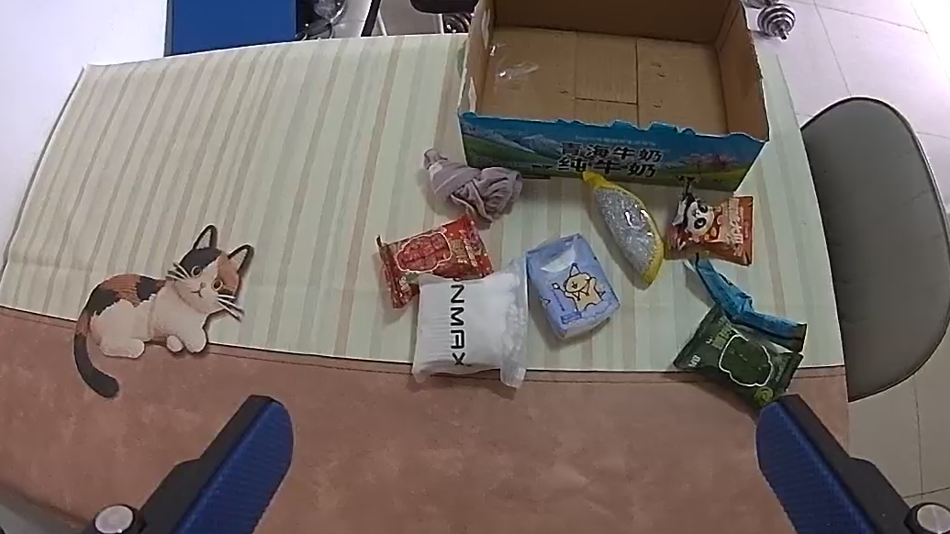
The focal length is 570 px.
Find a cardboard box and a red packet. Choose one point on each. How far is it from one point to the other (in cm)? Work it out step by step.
Cardboard box: pixel (619, 74), depth ≈ 71.7 cm
Red packet: pixel (451, 252), depth ≈ 59.2 cm
Difference in the image plane ≈ 30.6 cm
Depth difference = 71.7 − 59.2 = 12.5 cm
Total distance = √(difference in the image plane² + depth difference²) = √(30.6² + 12.5²) = 33.1 cm
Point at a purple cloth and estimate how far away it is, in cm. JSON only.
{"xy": [486, 191], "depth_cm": 62.8}
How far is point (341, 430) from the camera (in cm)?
53.0
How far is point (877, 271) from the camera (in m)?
0.55
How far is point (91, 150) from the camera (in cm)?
69.1
